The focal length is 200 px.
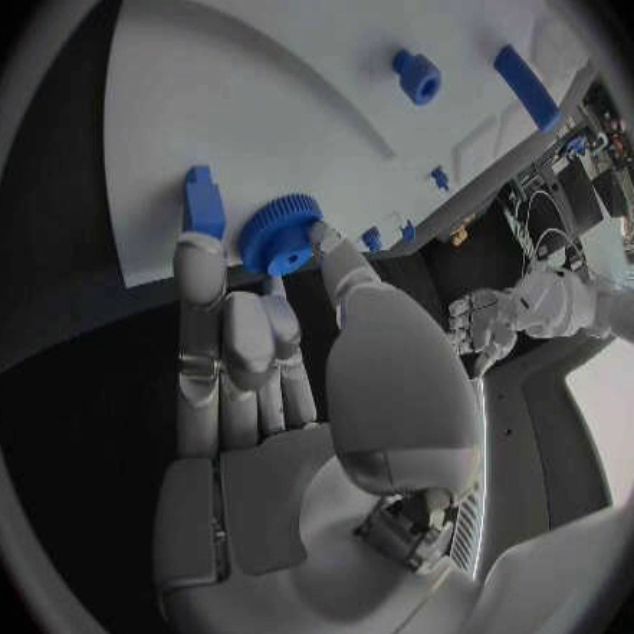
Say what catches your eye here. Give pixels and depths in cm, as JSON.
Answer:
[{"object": "blue block", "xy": [200, 199], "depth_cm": 5.4}, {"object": "gear", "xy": [276, 236], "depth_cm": 11.1}]

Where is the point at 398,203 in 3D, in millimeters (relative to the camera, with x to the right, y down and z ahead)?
(89, -99, 187)

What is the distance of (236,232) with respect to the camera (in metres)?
0.106

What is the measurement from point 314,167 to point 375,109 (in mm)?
40

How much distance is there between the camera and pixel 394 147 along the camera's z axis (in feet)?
0.311

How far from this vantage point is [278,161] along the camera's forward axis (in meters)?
0.077

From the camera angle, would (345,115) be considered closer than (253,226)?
Yes

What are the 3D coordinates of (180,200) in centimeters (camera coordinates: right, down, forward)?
(-5.8, -3.9, 6.5)

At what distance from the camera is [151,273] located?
89 millimetres

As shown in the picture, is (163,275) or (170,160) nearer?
(170,160)

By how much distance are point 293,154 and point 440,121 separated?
100 mm

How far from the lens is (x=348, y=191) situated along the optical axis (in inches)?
5.02

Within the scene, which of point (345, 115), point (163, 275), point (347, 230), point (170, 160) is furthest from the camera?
point (347, 230)

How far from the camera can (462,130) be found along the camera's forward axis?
103 millimetres

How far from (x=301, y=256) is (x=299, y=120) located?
0.230ft

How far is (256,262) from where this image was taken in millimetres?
122

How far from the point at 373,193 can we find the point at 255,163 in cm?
10.8

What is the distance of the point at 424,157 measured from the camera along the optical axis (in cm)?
12.4
